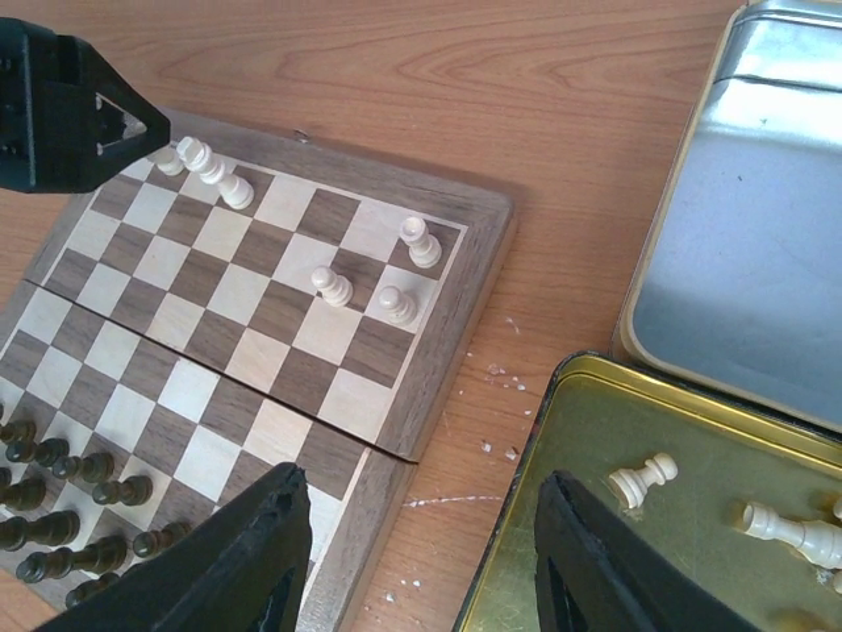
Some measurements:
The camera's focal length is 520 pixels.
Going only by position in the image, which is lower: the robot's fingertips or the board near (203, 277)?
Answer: The robot's fingertips
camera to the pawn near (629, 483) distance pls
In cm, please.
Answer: ~22 cm
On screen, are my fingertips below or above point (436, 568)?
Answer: Above
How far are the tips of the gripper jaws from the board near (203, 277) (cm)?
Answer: ~25 cm
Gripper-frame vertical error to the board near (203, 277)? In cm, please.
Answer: Down: 5 cm
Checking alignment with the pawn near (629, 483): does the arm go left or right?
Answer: Right
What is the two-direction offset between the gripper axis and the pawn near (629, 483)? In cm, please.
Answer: Right: 9 cm, down: 10 cm
